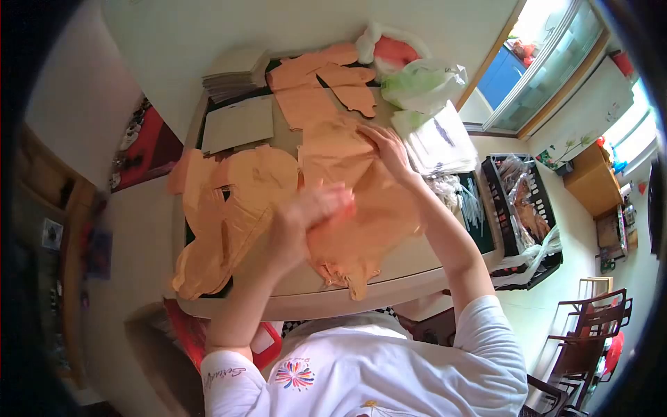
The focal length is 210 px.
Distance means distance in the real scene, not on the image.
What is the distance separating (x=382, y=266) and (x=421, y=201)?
6.54 inches

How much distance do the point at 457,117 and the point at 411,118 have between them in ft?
0.841

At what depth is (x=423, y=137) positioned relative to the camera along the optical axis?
55.9 cm

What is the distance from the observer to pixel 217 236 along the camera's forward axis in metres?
0.454

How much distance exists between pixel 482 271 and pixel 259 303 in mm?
365

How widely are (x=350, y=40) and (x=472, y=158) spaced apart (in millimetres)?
698

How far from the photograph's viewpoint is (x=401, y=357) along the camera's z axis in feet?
0.868

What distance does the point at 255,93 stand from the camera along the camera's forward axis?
0.576 meters

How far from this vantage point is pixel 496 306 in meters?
0.219

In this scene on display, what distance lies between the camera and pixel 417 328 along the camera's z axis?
73.7 cm

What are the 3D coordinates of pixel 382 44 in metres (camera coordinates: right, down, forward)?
(0.170, -0.637, 0.648)

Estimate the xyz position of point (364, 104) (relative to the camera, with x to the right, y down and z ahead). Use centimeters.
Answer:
(7.8, -31.4, 60.2)

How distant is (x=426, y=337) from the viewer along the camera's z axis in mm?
686

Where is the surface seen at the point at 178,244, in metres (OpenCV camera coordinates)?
(-0.417, 0.097, 0.434)

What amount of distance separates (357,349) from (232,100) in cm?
74.6

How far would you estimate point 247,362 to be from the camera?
23.9cm

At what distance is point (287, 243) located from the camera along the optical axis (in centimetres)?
23.5

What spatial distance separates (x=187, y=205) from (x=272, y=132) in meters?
0.307
